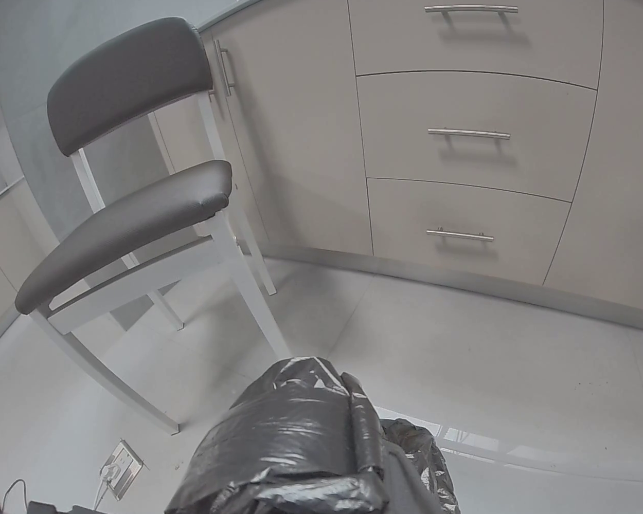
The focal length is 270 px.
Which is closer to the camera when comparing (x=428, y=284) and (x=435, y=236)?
(x=435, y=236)

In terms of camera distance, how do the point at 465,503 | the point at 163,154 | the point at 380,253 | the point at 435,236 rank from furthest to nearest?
the point at 163,154 > the point at 380,253 > the point at 435,236 > the point at 465,503

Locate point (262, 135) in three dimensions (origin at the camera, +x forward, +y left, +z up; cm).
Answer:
(70.1, 16.1, 32.4)

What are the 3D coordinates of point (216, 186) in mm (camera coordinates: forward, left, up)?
(355, 140, 96)

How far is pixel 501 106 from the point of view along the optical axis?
0.391m

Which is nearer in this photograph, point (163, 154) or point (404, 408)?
point (404, 408)

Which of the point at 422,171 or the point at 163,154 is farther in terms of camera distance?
the point at 163,154

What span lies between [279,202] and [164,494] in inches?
31.09

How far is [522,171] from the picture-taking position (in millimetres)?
425

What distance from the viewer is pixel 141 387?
0.650 metres

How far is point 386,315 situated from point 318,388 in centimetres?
65.2

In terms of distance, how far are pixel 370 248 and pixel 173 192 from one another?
50.6cm

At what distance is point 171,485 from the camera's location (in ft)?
1.334

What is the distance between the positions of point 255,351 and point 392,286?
0.440 metres

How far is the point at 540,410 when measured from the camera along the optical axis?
366mm

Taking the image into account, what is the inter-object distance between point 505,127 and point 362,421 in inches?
21.70

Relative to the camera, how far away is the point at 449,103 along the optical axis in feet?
1.444

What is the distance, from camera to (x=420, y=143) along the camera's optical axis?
514 millimetres

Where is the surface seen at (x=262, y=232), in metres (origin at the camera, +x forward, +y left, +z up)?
(0.923, 0.202, 0.085)

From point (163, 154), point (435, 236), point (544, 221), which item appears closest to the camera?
point (544, 221)

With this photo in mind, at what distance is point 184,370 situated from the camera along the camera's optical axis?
2.213ft

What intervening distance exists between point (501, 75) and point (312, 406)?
0.561m

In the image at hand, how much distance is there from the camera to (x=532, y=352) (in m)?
0.482
